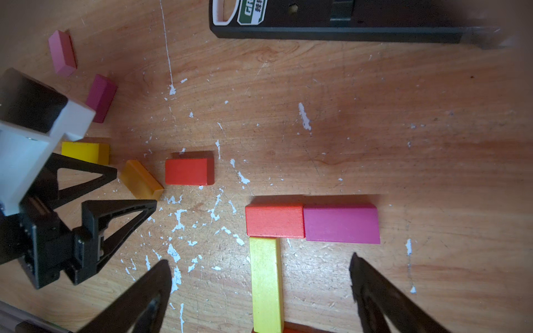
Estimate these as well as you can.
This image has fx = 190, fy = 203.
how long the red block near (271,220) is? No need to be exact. 6 centimetres.
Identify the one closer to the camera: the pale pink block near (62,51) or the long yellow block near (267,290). The long yellow block.
